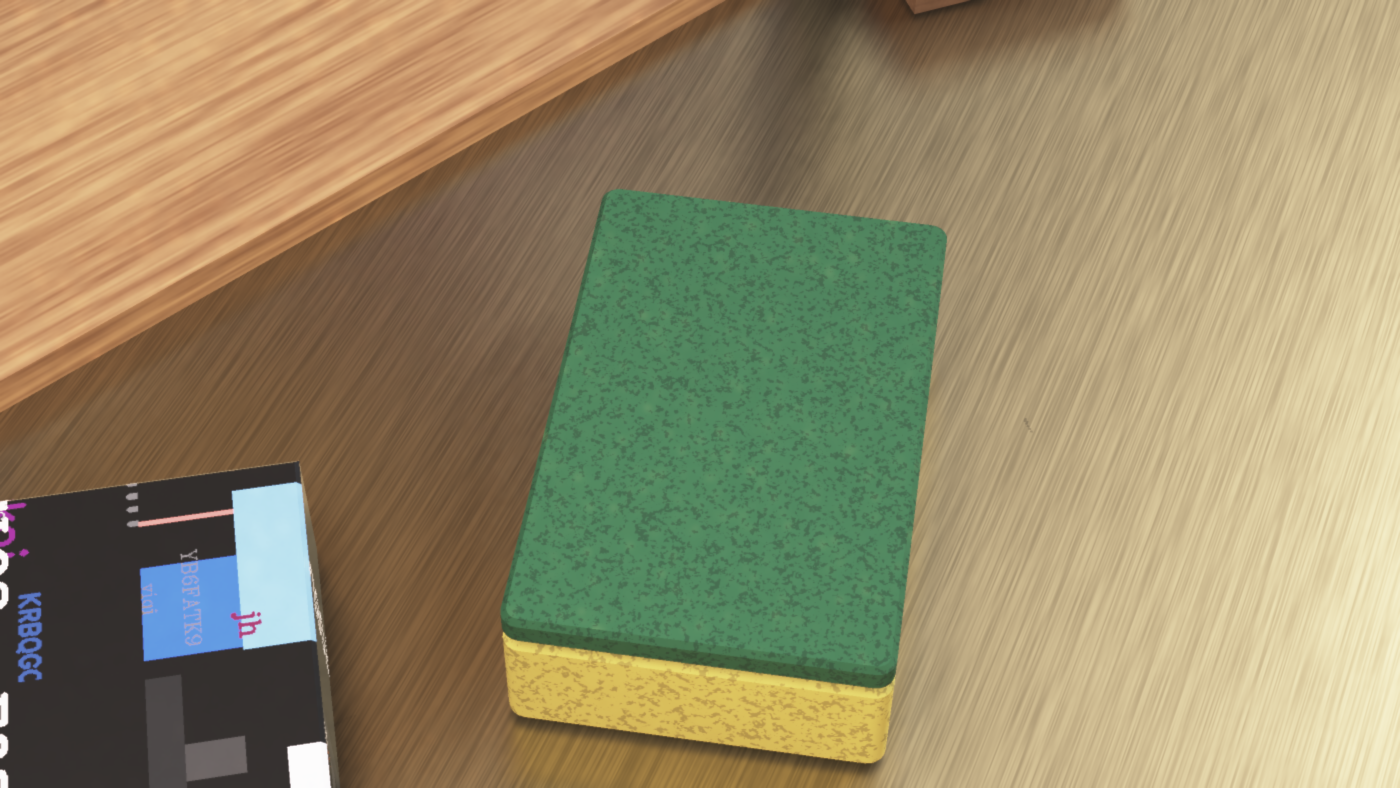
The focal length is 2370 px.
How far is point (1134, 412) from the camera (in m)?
0.453
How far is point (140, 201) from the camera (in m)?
0.475
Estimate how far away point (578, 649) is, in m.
0.390
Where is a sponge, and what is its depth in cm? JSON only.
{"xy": [729, 478], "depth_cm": 40.4}
